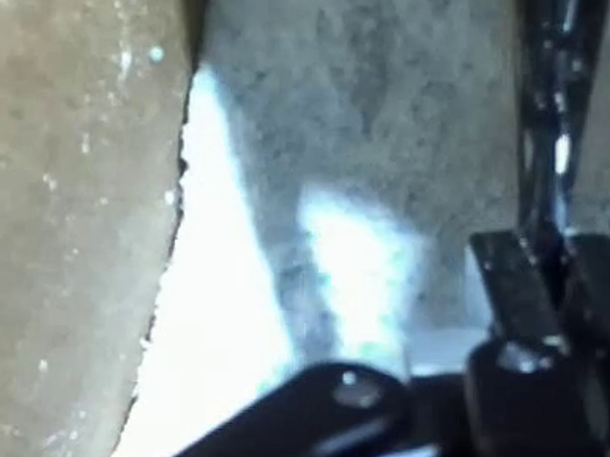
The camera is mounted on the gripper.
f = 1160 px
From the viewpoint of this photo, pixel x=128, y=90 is 17.7 centimetres away.
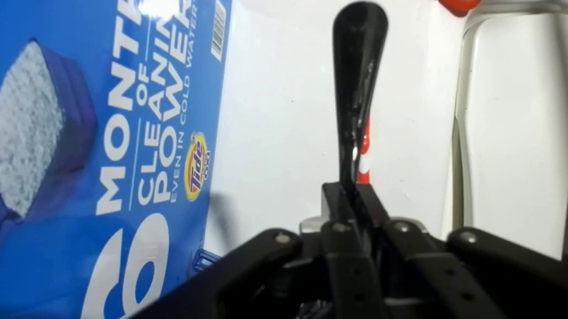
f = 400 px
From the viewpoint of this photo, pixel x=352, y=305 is 8.6 centimetres away.
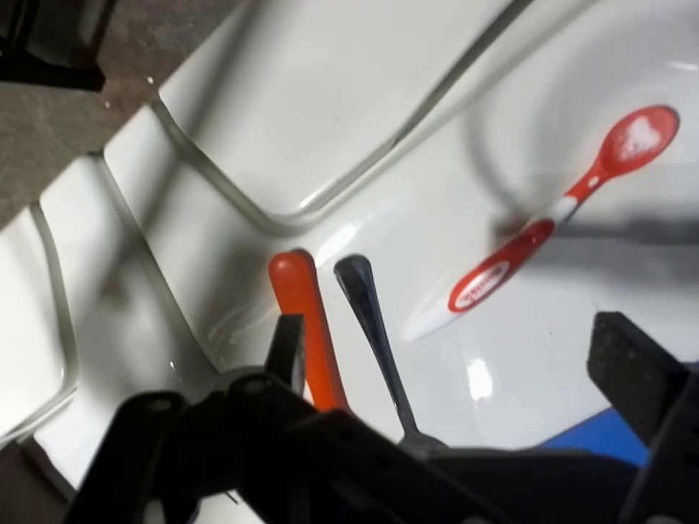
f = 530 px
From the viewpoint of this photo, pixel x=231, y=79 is 30.9 centimetres away.
